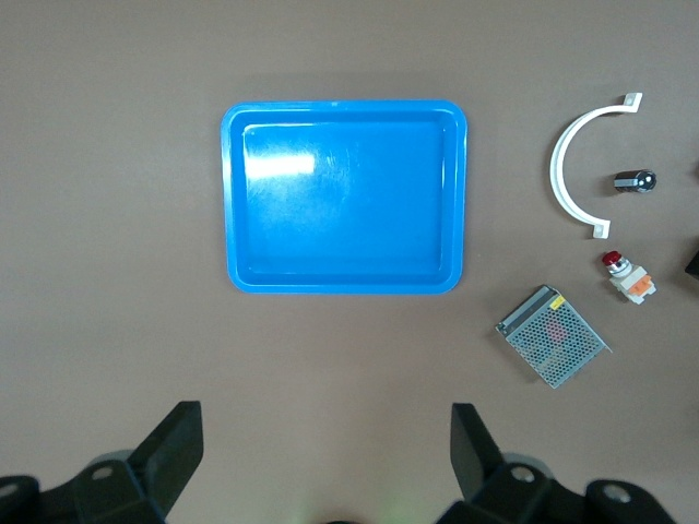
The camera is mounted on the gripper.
**Question:** Which is more close to camera, pixel (486, 465) or pixel (597, 448)?
**Answer:** pixel (486, 465)

**Question:** how far is it pixel (284, 380) to pixel (486, 465)
**Answer:** 22.9 in

**Question:** How far into the scene is pixel (651, 26), counting from the camera?
**Answer:** 22.2 in

**Question:** Depth of pixel (638, 297) from the viewer?
**Answer:** 23.8 in

**Question:** Where along the depth axis is pixel (34, 349), counting from the camera?
**Answer:** 26.2 in

**Question:** How far away does pixel (284, 380) sit from the point where this was shot?
**Answer:** 26.2 in

